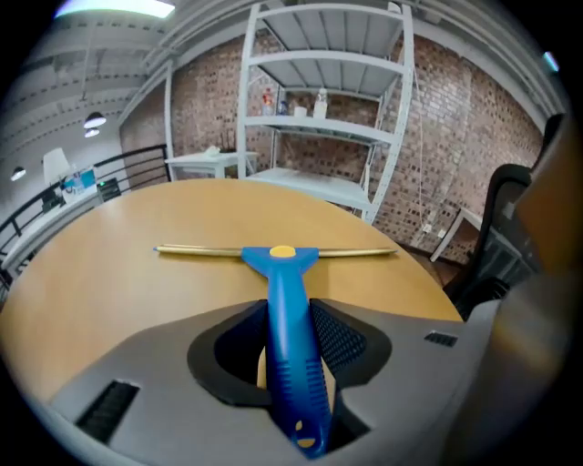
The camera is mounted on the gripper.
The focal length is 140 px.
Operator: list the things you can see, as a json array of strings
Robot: ["blue-handled tool", "gripper", "thin gold-coloured rods", "round wooden table", "metal shelving unit", "bottles", "brick wall", "black chair", "black railing", "hanging lamps", "white lampshade"]
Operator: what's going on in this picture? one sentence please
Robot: a gripper is holding a blue-handled tool over a round wooden table, with metal shelves and a brick wall in the background.
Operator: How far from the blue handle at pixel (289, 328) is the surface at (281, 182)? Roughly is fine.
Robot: The real-world distance between the surface at (281, 182) and the blue handle at pixel (289, 328) is approximately 40 inches.
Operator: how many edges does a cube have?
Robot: twelve edges
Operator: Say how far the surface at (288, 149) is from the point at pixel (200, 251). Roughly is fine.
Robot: The vector from the surface at (288, 149) to the point at pixel (200, 251) has a length of 62 inches.
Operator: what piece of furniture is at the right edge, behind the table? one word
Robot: chair
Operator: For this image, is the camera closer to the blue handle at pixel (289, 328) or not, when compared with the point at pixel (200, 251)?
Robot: Yes
